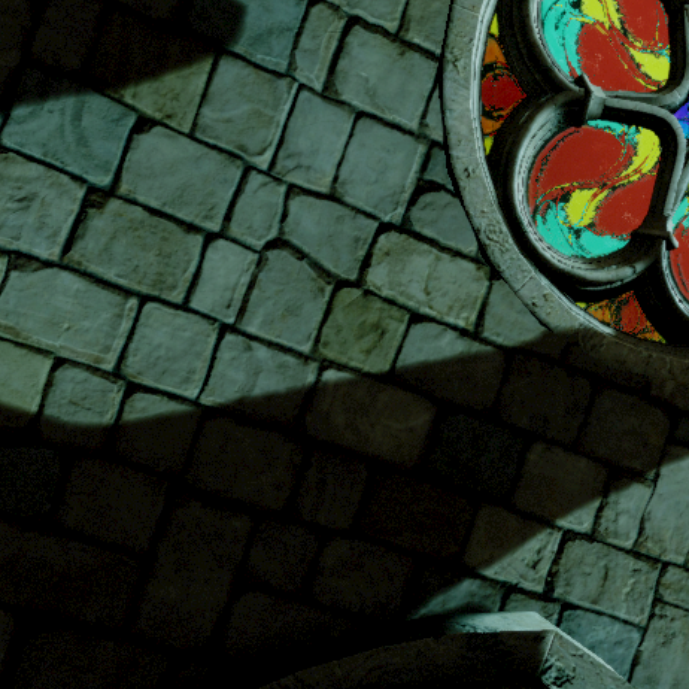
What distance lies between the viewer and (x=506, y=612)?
241cm

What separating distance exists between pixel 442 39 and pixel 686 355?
2.11 m

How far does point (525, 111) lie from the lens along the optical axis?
8.78 ft

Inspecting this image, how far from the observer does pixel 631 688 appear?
232cm

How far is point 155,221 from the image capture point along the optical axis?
2240 mm

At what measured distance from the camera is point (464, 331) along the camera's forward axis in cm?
247

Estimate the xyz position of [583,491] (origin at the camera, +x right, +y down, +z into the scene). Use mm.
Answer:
(1274, 792, 2518)

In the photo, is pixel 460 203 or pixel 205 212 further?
pixel 460 203

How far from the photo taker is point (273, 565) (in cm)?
224

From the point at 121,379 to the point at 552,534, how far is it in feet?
7.61

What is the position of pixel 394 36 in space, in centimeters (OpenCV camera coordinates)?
(24, -148, 248)

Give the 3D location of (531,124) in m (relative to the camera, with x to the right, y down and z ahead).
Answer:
(0.96, -1.12, 2.61)

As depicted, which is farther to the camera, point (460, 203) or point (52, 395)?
point (460, 203)

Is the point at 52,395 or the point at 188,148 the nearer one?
the point at 52,395

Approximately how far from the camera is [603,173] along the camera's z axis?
9317 millimetres

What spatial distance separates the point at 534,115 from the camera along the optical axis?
2.62 meters

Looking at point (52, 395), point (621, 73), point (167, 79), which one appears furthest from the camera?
point (621, 73)

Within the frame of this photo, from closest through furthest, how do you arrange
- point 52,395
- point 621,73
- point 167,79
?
point 52,395, point 167,79, point 621,73

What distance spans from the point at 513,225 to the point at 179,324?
177 cm

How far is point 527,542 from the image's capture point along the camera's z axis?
2.46m

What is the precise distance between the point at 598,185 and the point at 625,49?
7.21 feet

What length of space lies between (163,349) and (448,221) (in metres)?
1.52

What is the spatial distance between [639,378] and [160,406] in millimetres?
2471
